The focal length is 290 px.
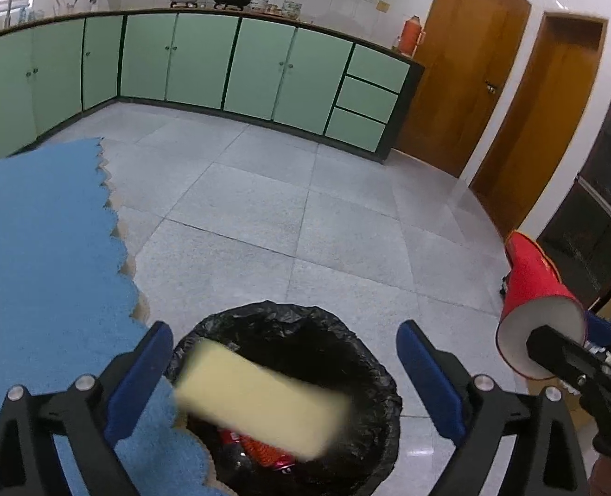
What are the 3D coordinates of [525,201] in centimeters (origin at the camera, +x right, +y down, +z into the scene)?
(165.8, -34.2, 164.1)

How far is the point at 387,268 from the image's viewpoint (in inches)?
43.66

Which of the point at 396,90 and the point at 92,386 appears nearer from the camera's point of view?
the point at 92,386

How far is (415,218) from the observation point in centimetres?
149.6

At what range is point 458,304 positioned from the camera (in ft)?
3.55

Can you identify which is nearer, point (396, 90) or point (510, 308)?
point (510, 308)

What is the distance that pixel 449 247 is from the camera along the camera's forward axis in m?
1.39

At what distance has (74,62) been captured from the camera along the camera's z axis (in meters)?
1.05

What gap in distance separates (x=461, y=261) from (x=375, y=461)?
127.9 centimetres

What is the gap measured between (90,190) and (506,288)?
5.283ft

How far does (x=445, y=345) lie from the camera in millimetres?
896

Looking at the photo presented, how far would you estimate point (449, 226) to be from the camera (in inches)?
62.19

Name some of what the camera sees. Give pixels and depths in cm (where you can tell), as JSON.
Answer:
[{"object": "yellow sponge", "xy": [261, 400]}, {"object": "black-lined trash bin", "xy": [381, 388], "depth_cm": 38.4}]

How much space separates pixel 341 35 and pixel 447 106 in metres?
1.19

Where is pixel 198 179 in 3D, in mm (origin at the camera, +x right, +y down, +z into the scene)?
(-471, -304, 1180)

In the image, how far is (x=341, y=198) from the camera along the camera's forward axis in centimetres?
139.8

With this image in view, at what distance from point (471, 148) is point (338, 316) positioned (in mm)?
2298

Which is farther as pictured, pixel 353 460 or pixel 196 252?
pixel 196 252
